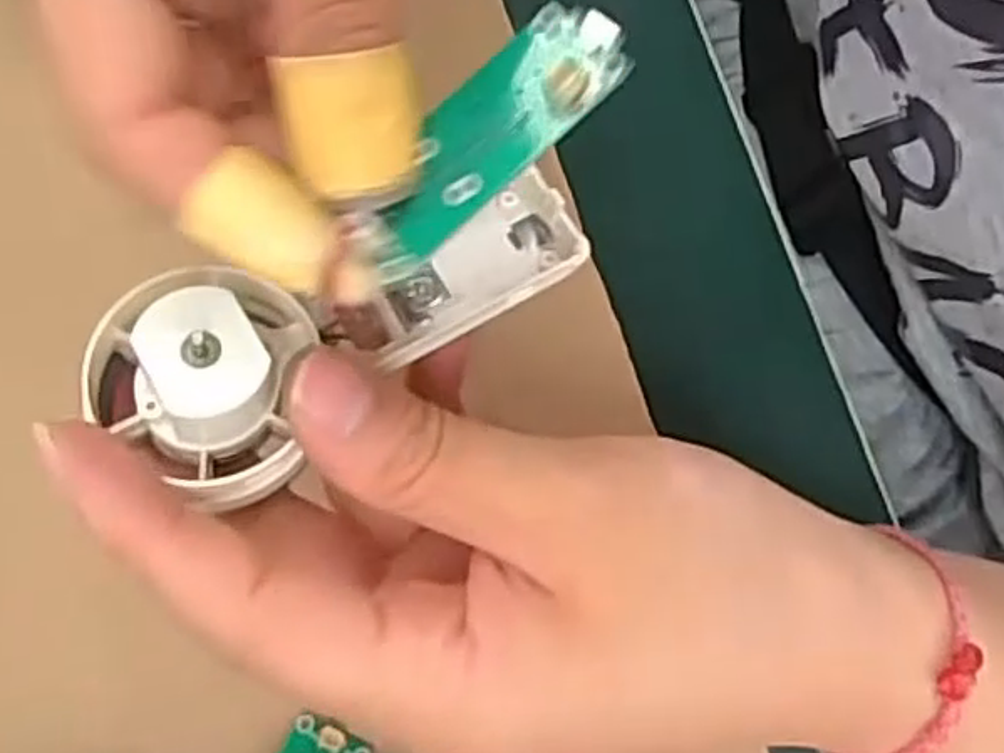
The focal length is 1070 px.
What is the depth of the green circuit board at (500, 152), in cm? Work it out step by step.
Opposite edges: (376, 262), (623, 29)
Actual span ≈ 5.2 cm
Span in the image = √((623 - 376)² + (262 - 29)²) = 340 px
Depth = focal length · actual span / span in the image = 1070 · 5.2 / 340 = 16.4 cm
